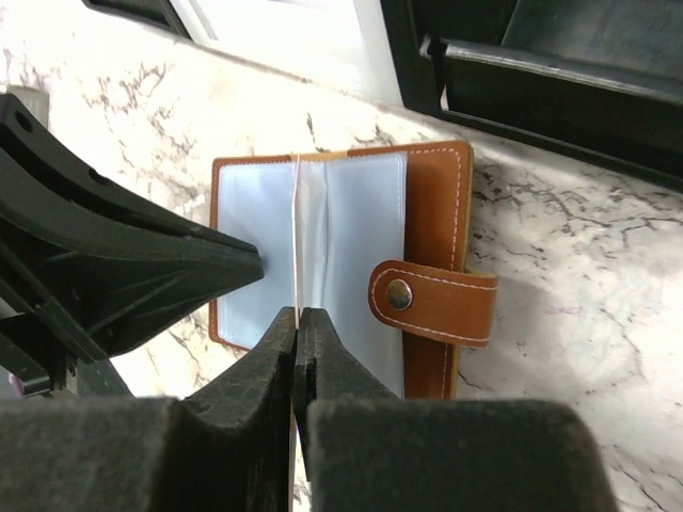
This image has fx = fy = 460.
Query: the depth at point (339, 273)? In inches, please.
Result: 6.9 inches from the camera.
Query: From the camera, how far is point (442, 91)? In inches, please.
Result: I'd say 5.3 inches.
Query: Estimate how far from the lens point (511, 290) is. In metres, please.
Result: Looks like 0.164 metres.
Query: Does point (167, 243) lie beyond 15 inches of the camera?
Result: no
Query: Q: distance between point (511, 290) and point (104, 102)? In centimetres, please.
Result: I get 32.0 centimetres.
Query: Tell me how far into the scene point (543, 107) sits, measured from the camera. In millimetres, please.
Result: 120 millimetres.
